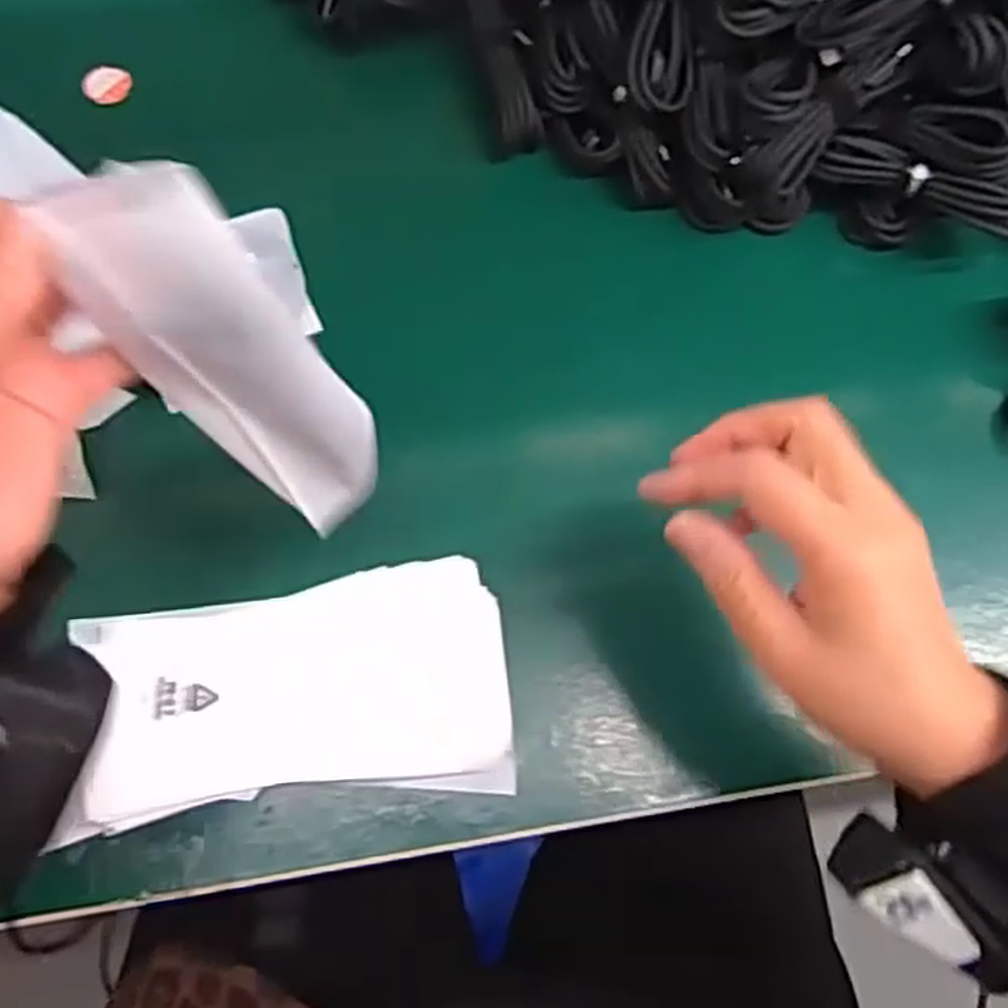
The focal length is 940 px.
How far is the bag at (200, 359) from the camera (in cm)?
30.7
